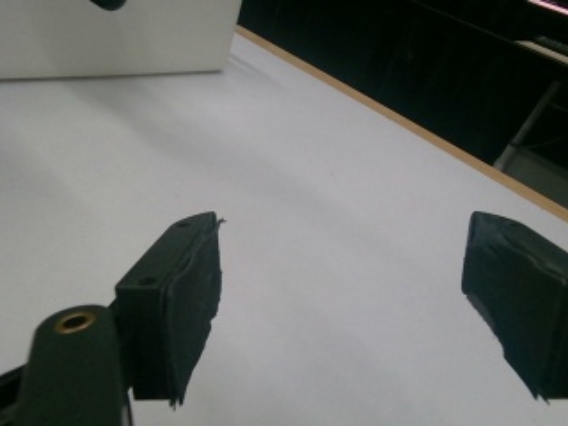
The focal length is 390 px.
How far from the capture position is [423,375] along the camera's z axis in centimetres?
18.8

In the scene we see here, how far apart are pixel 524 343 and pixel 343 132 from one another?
346 mm

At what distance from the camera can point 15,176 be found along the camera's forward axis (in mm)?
226

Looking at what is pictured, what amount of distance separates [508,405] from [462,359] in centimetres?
2.9

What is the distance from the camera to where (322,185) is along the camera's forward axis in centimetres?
30.7

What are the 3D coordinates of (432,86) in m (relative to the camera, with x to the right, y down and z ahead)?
(0.660, -0.564, 1.672)

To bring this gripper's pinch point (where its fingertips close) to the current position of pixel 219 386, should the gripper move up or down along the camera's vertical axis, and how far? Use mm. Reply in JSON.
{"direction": "down", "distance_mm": 65}

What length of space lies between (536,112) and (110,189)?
1638 millimetres

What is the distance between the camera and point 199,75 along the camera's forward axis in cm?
41.5

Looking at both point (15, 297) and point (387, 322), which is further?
point (387, 322)

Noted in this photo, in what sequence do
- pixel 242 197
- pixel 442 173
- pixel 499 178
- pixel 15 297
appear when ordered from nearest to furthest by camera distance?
pixel 15 297, pixel 242 197, pixel 442 173, pixel 499 178

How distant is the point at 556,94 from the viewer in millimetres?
1378

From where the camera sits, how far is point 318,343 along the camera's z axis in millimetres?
189

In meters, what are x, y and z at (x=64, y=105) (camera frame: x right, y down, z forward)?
(-0.163, -0.080, 0.298)

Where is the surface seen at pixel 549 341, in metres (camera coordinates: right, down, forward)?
(0.049, 0.024, 0.068)

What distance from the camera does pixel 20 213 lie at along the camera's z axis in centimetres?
20.6

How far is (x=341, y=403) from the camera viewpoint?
0.547 feet

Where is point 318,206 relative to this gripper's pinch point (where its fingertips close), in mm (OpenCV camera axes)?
(10, -11, 170)

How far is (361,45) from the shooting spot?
148.8cm

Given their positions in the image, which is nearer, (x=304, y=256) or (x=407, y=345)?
(x=407, y=345)

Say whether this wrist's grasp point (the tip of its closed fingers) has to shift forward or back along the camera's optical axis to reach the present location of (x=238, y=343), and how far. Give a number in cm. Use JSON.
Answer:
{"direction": "forward", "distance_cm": 6.6}

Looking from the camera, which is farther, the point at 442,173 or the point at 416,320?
the point at 442,173

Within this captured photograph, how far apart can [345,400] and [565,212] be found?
0.424 meters

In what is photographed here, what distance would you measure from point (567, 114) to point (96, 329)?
178.4 centimetres

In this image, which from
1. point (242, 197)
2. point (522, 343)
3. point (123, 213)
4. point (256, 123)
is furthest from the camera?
point (256, 123)

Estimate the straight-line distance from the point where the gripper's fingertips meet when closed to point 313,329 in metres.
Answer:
0.098

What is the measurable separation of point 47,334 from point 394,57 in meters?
1.586
